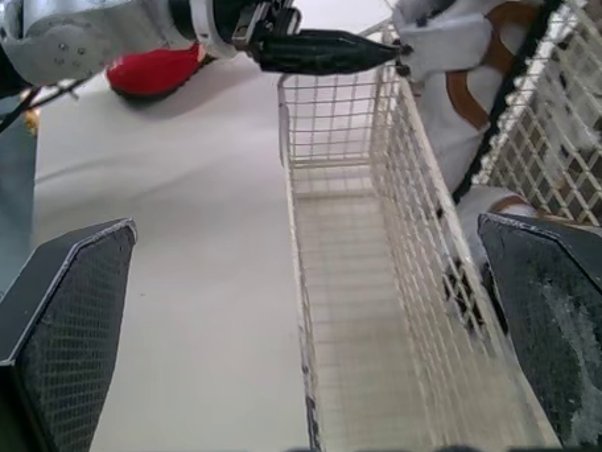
depth of the surface at [417, 313]
(in mm) A rough figure will do. Format: JSON
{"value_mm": 343}

Looking at this photo, is the surface at [67, 358] or the surface at [177, 33] farther from where the picture was taken? Format: JSON
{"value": "surface at [177, 33]"}

distance camera the surface at [258, 98]
(in mm) A rough figure will do. Format: JSON
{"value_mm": 484}

whats closer to the camera the surface at [549, 179] or the surface at [552, 234]
Format: JSON
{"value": "surface at [552, 234]"}

What's the camera depth reading for the surface at [367, 155], in mm? A rough figure will do. Format: JSON
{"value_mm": 412}

What's the distance between the surface at [67, 358] and the surface at [552, 234], in mm? A rough figure will do. Format: JSON
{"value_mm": 74}

